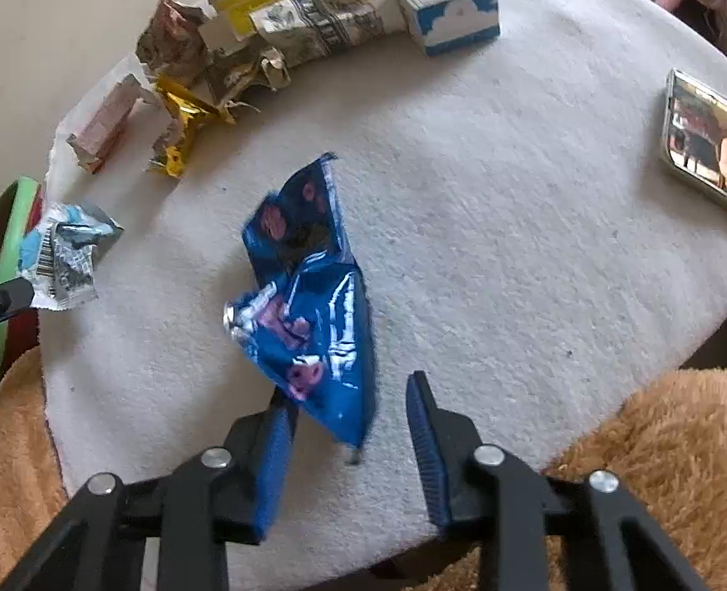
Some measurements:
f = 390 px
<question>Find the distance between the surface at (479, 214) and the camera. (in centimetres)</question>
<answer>16.2 cm.</answer>
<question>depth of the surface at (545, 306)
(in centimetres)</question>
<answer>14.3 cm.</answer>
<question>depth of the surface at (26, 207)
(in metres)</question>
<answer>0.262 m.</answer>
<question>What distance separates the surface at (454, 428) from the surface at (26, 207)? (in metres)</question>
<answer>0.401 m.</answer>
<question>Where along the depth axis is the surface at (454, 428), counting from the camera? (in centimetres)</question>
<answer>9.1 cm.</answer>
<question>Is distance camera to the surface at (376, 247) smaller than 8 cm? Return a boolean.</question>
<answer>False</answer>
